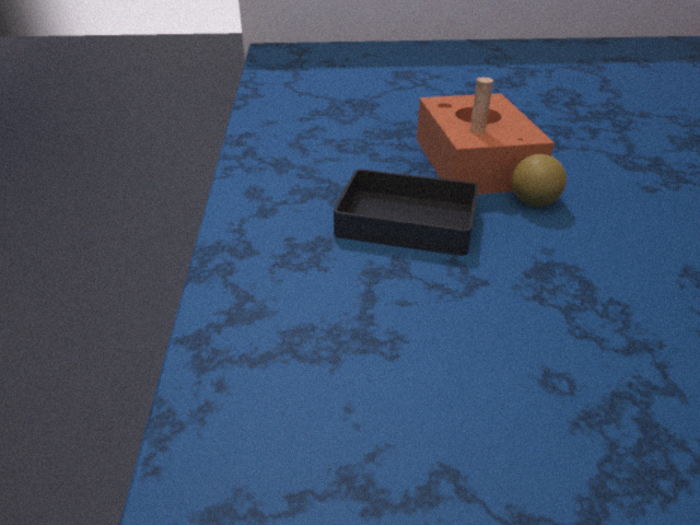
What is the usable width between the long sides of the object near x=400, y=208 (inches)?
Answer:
3 inches
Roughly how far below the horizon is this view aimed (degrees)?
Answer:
36°
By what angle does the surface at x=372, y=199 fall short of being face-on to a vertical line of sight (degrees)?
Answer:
0°
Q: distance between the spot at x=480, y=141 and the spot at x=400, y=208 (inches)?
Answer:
3 inches
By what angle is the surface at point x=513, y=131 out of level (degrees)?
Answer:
0°
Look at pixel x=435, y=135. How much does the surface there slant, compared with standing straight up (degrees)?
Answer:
0°
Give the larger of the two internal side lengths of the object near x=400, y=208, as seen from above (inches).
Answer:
4 inches
